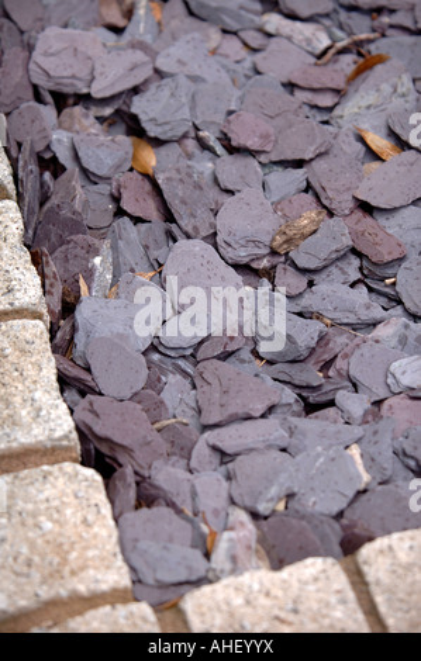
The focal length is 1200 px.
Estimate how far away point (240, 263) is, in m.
0.843
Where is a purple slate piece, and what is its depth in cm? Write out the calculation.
Pixel: (120, 432)
Opposite edges: (80, 402), (156, 459)
Apparent size = √((156 - 80)² + (459 - 402)²) = 95 px
Real size ≈ 5.8 cm
Depth = focal length · real size / apparent size = 1200 · 5.8 / 95 = 73.3 cm
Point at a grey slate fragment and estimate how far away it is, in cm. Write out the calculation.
Pixel: (340, 305)
Opposite edges: (290, 300), (385, 312)
Apparent size = √((385 - 290)² + (312 - 300)²) = 96 px
Real size ≈ 6.5 cm
Depth = focal length · real size / apparent size = 1200 · 6.5 / 96 = 81.2 cm
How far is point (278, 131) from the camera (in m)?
0.917
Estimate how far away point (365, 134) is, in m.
0.920
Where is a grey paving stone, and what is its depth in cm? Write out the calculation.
Pixel: (278, 602)
Opposite edges: (182, 608), (355, 598)
Apparent size = √((355 - 182)² + (608 - 598)²) = 173 px
Real size ≈ 9.5 cm
Depth = focal length · real size / apparent size = 1200 · 9.5 / 173 = 65.9 cm
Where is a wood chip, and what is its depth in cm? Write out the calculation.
Pixel: (297, 231)
Opposite edges: (272, 249), (324, 211)
Apparent size = √((324 - 272)² + (249 - 211)²) = 64 px
Real size ≈ 4.5 cm
Depth = focal length · real size / apparent size = 1200 · 4.5 / 64 = 84.4 cm
